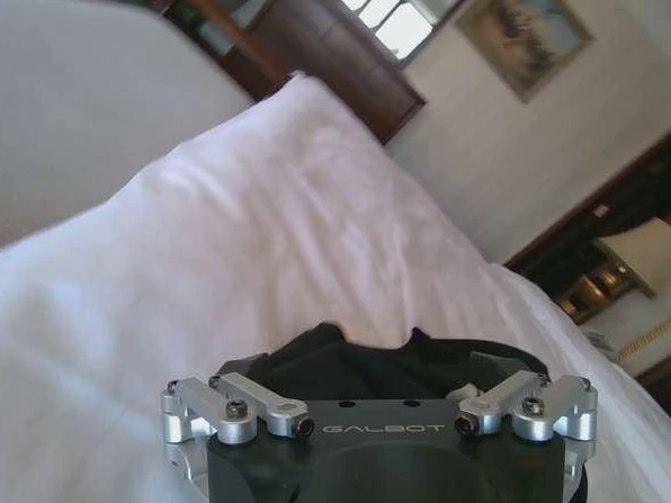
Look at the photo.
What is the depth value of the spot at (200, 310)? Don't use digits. twenty-nine centimetres
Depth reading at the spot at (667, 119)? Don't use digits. three hundred twenty-eight centimetres
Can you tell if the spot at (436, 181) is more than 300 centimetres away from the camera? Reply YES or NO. YES
